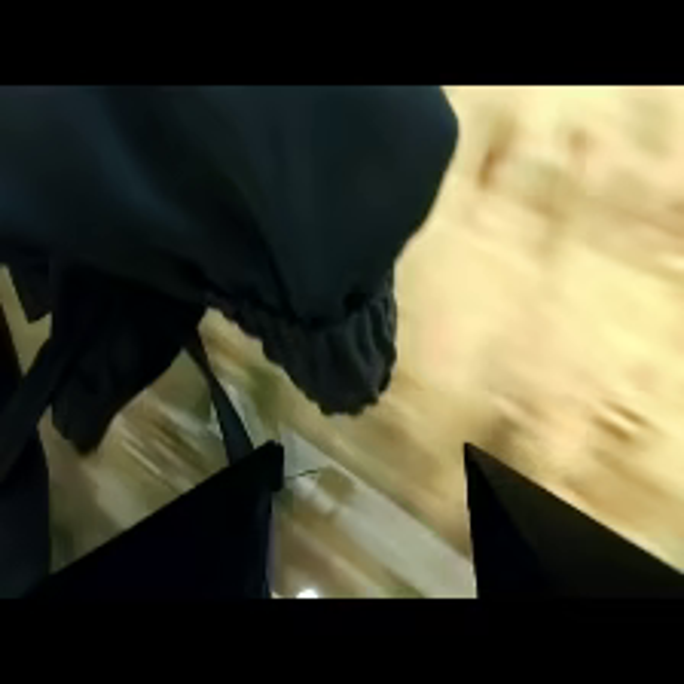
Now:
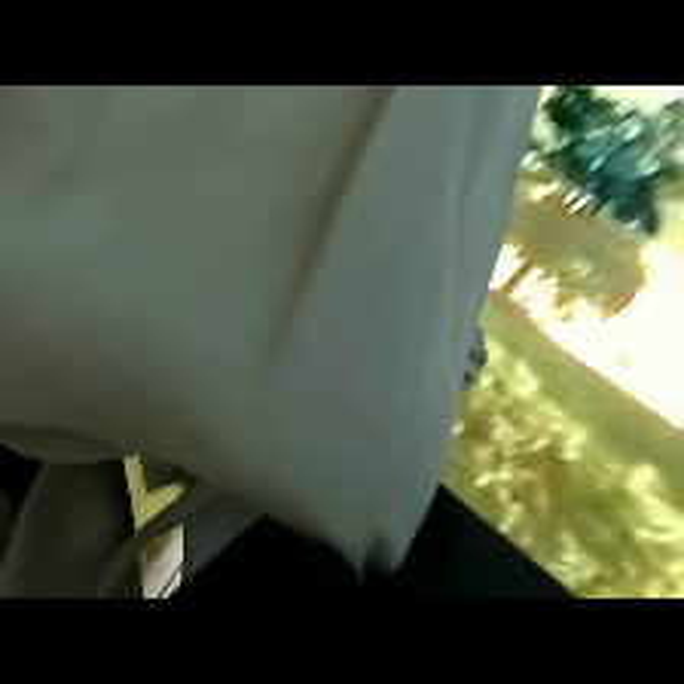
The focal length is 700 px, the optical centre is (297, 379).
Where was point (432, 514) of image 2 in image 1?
on the gripper
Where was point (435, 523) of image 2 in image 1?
on the gripper
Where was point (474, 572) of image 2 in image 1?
on the gripper
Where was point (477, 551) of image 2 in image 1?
on the gripper
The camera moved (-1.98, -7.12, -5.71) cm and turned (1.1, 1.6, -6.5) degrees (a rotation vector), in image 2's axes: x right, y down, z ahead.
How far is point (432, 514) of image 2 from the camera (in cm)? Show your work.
Match in image 1: it moves with the camera, so can't triangulate
Depth by eye ≈ 12.3 cm
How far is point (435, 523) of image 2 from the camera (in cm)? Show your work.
Match in image 1: it moves with the camera, so can't triangulate
Depth by eye ≈ 12.0 cm
